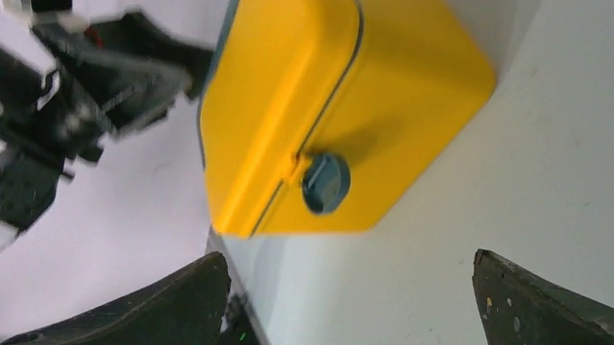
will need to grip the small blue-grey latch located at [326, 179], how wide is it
34 mm or so.
